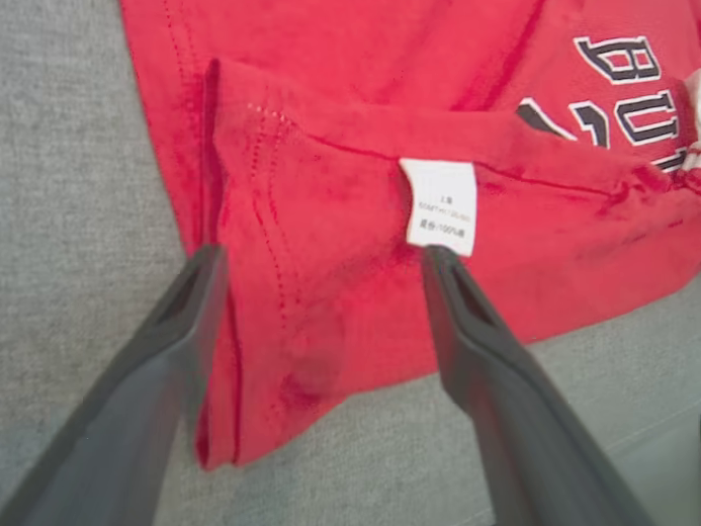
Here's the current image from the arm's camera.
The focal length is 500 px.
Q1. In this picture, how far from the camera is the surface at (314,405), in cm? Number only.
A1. 15

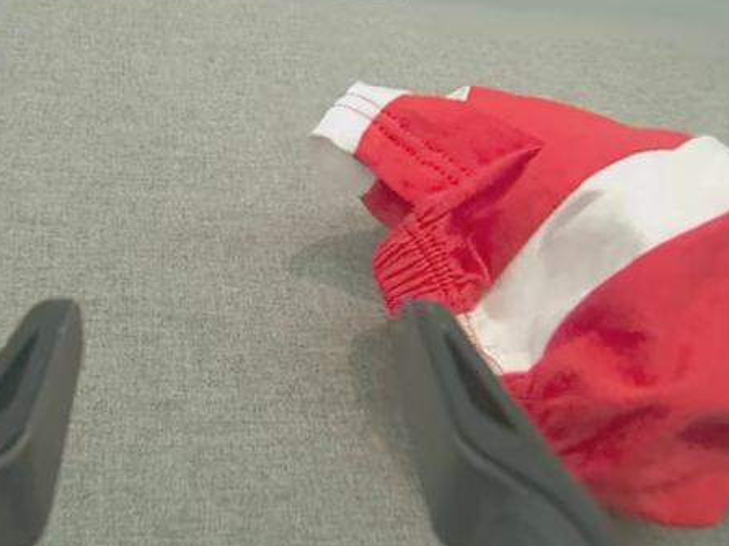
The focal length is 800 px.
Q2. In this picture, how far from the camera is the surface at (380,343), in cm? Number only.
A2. 24

